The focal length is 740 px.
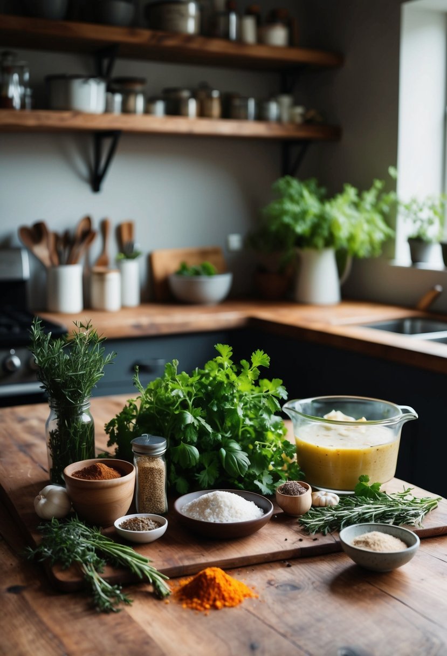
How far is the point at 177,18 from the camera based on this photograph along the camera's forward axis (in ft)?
10.5

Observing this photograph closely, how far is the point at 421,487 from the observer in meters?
2.41

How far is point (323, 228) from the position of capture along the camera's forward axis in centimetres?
330

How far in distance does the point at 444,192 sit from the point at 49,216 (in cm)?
185

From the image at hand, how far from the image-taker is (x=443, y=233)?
343cm

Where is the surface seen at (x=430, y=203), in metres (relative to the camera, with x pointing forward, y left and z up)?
(3.37, -0.95, 0.57)

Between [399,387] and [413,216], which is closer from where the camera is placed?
[399,387]

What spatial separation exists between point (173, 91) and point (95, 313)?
3.51 ft

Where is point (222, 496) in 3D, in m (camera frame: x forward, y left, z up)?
(1.15, 0.00, -0.26)

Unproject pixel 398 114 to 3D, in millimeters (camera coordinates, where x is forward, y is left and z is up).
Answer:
(3367, -801, 977)

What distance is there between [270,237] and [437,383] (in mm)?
1428

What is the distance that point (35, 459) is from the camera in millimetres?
1521

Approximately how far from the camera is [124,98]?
10.6ft

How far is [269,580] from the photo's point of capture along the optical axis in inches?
40.7

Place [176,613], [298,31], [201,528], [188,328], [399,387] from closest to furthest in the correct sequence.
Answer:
[176,613]
[201,528]
[399,387]
[188,328]
[298,31]

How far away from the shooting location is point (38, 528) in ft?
3.71

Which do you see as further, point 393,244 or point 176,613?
point 393,244

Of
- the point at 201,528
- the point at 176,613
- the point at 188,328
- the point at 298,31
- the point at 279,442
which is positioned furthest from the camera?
the point at 298,31

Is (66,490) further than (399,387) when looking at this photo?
No

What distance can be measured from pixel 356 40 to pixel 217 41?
0.74m

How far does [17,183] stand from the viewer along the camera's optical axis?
3.30 meters

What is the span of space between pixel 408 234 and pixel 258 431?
2.38 meters

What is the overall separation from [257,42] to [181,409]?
2722 mm
